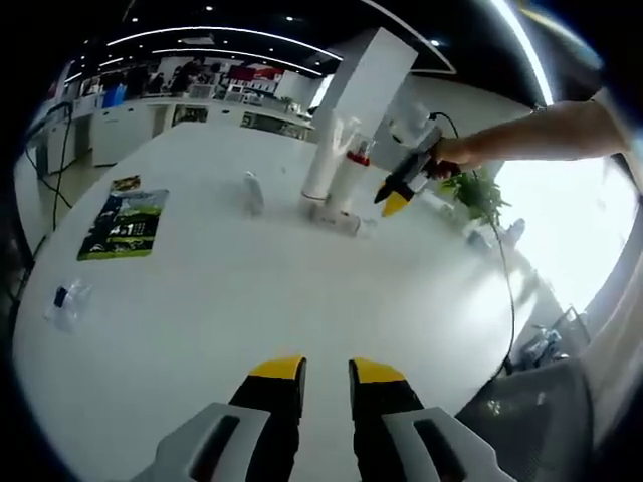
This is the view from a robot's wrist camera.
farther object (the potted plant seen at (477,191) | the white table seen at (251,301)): potted plant
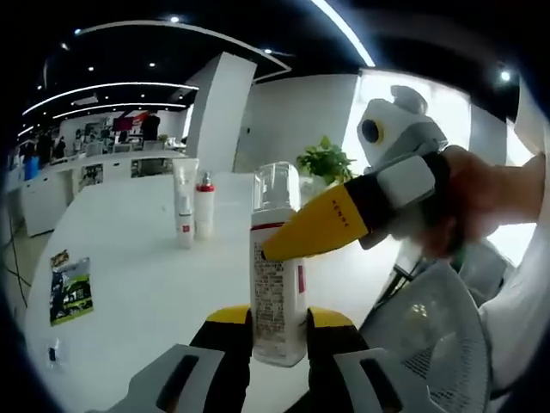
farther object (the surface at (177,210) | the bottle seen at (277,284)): surface at (177,210)
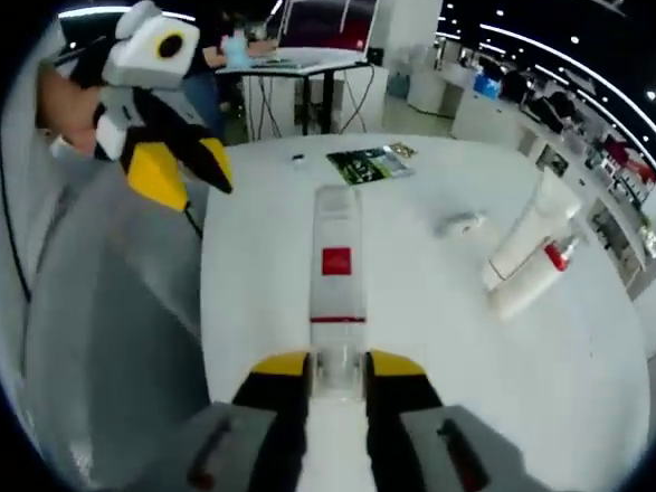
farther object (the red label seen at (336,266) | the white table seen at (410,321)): white table
